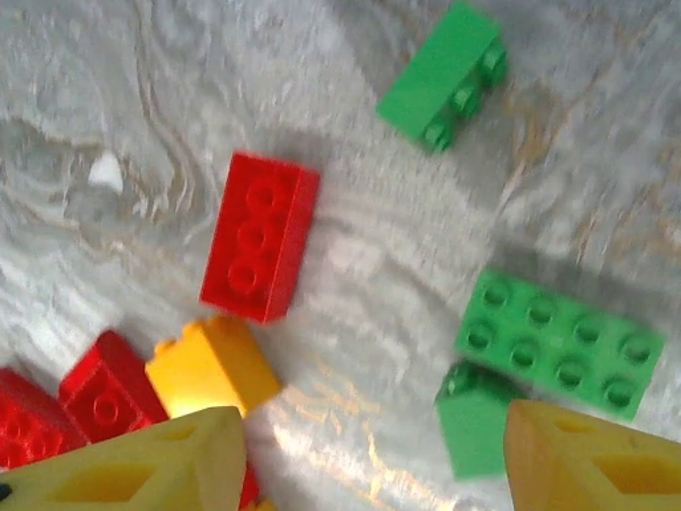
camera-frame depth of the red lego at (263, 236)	21.1 cm.
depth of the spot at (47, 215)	27.2 cm.
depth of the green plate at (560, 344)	17.3 cm.
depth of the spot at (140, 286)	25.4 cm.
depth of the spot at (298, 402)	22.8 cm.
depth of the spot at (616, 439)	7.3 cm.
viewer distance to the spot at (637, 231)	18.1 cm.
